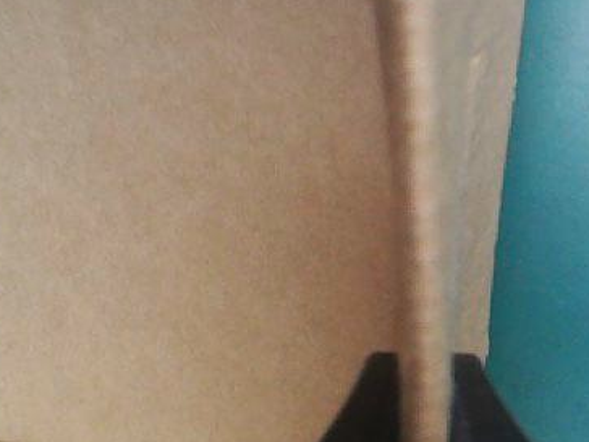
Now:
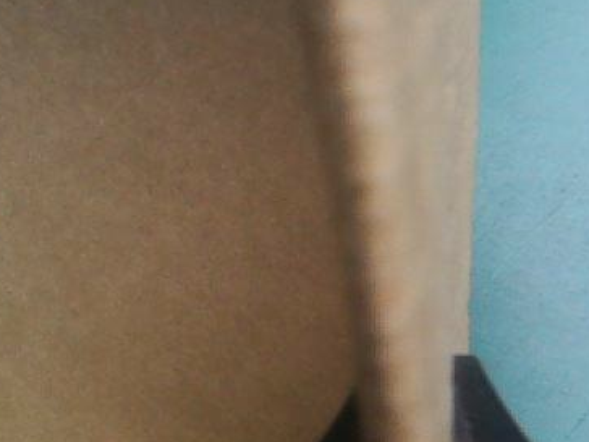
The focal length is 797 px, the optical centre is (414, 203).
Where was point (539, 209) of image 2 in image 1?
out of view
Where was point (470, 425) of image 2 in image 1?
on the gripper
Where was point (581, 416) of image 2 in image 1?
out of view
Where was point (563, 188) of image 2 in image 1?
out of view
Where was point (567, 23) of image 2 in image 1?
out of view
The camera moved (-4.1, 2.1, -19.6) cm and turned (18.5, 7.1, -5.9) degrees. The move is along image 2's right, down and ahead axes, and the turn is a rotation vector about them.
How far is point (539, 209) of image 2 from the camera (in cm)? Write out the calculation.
In image 1: out of view, so can't triangulate
Depth ≈ 39.0 cm
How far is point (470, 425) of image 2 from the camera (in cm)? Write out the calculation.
In image 1: it moves with the camera, so can't triangulate
Depth ≈ 9.8 cm
